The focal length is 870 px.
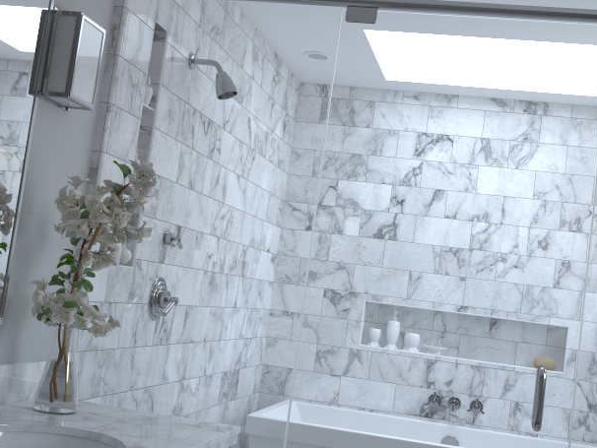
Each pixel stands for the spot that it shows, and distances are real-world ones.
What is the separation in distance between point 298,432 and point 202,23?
3.39 meters

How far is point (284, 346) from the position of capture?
689 centimetres

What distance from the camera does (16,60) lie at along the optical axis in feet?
7.67

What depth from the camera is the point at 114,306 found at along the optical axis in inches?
221

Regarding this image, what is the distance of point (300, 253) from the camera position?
7242 mm

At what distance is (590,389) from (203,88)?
3.73 m

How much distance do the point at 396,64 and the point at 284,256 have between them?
205 cm

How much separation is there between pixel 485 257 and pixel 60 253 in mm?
4719

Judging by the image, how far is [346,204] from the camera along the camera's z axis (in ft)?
24.2

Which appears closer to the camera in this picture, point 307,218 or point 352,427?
point 352,427

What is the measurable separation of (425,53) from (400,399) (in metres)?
3.17

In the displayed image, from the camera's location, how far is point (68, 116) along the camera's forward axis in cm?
269

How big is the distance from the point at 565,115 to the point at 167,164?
3501 mm

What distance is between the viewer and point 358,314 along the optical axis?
6.83m

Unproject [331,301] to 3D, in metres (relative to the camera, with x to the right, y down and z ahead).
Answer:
(0.26, 0.62, 6.95)

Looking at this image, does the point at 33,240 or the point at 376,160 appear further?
the point at 376,160

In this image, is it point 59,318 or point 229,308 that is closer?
point 59,318

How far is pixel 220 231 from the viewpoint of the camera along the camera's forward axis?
655cm

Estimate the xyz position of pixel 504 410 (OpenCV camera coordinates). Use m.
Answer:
(1.50, 1.35, 6.30)

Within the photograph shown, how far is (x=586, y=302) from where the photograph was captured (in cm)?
666

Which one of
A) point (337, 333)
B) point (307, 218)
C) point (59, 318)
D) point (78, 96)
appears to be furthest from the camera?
point (307, 218)

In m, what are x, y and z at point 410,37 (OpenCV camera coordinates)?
(1.02, -1.70, 7.94)

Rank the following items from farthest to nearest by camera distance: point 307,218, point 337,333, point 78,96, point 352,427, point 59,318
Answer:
point 307,218
point 337,333
point 352,427
point 78,96
point 59,318
